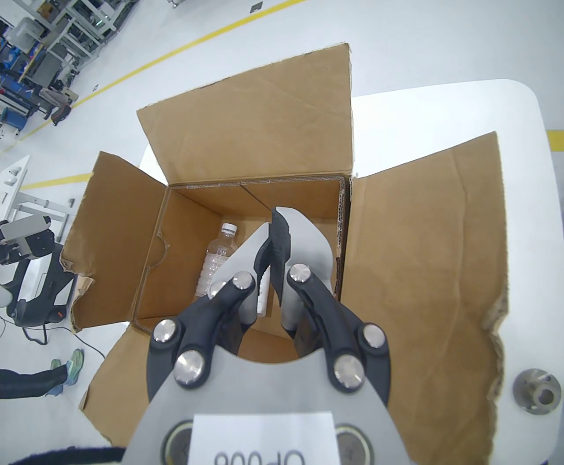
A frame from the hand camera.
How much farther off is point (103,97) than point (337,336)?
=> ~2.59 meters
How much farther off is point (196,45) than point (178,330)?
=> ~1.96 meters
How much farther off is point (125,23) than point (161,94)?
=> ~1.26 meters
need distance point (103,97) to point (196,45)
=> ~1.61 meters
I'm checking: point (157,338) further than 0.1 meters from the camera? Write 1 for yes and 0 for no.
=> 0
